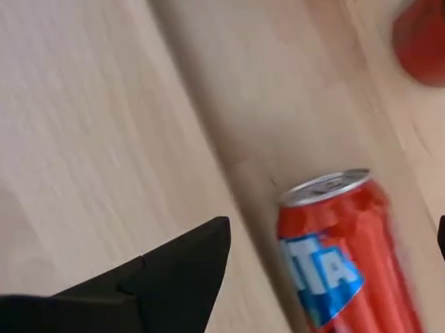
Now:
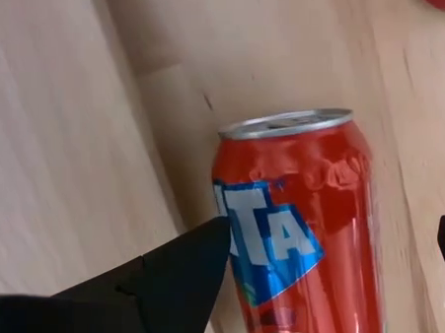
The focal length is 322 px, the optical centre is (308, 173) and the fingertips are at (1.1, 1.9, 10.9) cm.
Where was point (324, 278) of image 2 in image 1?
[368, 297]
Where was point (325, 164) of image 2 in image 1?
[356, 214]
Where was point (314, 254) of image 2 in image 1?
[357, 280]
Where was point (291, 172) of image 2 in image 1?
[333, 224]
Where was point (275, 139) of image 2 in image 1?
[319, 202]
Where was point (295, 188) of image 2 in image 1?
[337, 235]
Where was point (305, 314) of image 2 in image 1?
[359, 327]
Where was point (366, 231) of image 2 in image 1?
[395, 258]
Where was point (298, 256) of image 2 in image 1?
[346, 283]
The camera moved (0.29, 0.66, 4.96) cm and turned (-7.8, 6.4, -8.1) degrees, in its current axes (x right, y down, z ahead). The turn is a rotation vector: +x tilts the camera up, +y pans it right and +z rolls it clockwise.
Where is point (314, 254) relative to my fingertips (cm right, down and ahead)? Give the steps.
In image 1: (357, 280)
Lens distortion: too large to triangulate
Estimated depth ≈ 10.6 cm
Right of the camera = (x − centre x) × depth ÷ focal length = (314 − 308) × 10.6 ÷ 322 = 0.2 cm
Down from the camera = (y − centre y) × depth ÷ focal length = (254 − 173) × 10.6 ÷ 322 = 2.7 cm
From the fingertips = (right, down, depth) − fingertips = (0.2, 2.7, 10.6) − (1.1, 1.9, 10.9) = (-0.9, 0.8, -0.3) cm
Between the fingers? yes
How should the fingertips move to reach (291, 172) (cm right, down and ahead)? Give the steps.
In image 1: (333, 224)
Lens distortion: small
With the camera's turn undone = (333, 224) rotated by (7.8, -6.4, 8.1) degrees = (293, 180)
Disparity in y = 180 − 172 = 8 px, too small to triangulate
Estimated depth ≈ 10.1 cm
Right of the camera = (x − centre x) × depth ÷ focal length = (291 − 308) × 10.1 ÷ 322 = -0.5 cm
Down from the camera = (y − centre y) × depth ÷ focal length = (172 − 173) × 10.1 ÷ 322 = 0.0 cm
From the fingertips = (right, down, depth) − fingertips = (-0.5, 0.0, 10.1) − (1.1, 1.9, 10.9) = (-1.6, -1.9, -0.8) cm
Between the fingers? no
